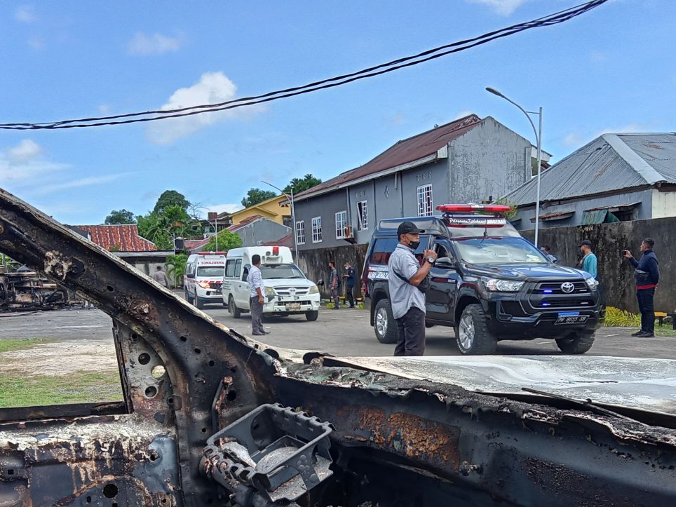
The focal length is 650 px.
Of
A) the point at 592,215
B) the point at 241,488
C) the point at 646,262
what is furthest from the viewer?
the point at 592,215

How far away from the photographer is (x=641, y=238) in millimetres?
14872

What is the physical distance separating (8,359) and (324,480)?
1079 centimetres

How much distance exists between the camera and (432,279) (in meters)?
10.6

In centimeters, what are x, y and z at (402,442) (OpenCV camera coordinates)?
(21, 61, 210)

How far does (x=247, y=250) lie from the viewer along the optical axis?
20.2 meters

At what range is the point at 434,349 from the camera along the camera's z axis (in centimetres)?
1113

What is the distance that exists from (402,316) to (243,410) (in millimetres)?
4810

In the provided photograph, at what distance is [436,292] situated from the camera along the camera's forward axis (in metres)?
10.5

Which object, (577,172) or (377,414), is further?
(577,172)

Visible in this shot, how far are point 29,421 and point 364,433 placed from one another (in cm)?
125

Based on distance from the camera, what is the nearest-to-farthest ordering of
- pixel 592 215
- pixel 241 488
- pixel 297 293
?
pixel 241 488, pixel 297 293, pixel 592 215

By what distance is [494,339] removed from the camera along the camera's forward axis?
9.40 meters

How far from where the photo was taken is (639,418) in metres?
1.75

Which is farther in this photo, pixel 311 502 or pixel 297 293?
pixel 297 293

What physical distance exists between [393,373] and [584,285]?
7462 millimetres

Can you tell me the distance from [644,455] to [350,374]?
1206 mm

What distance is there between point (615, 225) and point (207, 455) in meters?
15.0

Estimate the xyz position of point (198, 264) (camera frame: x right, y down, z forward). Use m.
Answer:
(-5.46, 0.44, 25.40)

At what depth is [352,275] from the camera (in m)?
23.0

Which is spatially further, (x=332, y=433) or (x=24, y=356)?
(x=24, y=356)

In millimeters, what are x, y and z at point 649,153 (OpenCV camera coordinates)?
(10616, -3422, 22333)

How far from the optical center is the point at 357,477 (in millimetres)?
2447
